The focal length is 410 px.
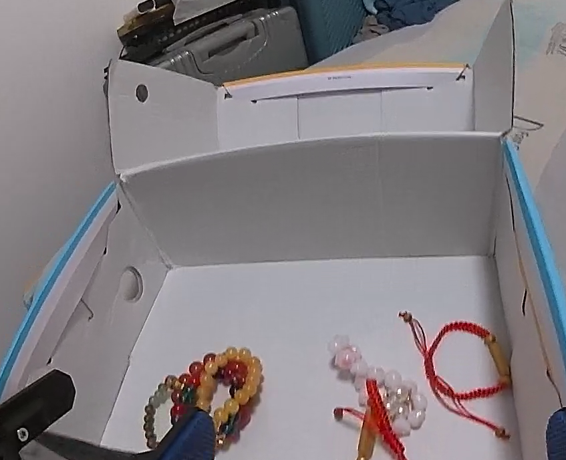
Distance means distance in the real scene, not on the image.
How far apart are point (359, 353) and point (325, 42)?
3.052ft

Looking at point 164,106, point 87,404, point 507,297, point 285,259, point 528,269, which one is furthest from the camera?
point 164,106

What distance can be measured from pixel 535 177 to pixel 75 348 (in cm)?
48.9

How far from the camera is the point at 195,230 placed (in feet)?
1.282

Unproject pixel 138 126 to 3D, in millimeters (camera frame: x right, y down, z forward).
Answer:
(-153, -110, 403)

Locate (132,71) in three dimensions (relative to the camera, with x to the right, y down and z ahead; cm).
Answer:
(-16.5, -16.8, 39.3)

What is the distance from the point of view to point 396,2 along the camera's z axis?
1029 millimetres

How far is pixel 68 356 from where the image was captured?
288 mm

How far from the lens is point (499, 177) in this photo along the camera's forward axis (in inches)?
10.86

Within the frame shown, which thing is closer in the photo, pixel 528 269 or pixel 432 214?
pixel 528 269

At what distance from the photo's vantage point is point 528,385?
0.189 m

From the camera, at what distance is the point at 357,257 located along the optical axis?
0.366 m

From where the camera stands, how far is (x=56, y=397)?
14.8 cm

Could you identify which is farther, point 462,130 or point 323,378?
point 462,130

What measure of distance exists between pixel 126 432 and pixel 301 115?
42.3 cm

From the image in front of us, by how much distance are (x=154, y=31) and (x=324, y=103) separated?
0.550 m

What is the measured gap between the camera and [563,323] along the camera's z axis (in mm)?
141

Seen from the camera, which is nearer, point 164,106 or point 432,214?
point 432,214

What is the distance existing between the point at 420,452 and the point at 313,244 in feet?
0.664

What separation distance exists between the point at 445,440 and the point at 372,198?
191 millimetres

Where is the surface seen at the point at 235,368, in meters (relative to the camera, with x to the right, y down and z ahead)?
(-0.038, 0.101, 0.296)

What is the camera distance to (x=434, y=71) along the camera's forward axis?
0.475 meters

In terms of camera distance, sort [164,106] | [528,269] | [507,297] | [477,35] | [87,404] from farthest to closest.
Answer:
[477,35], [164,106], [87,404], [507,297], [528,269]
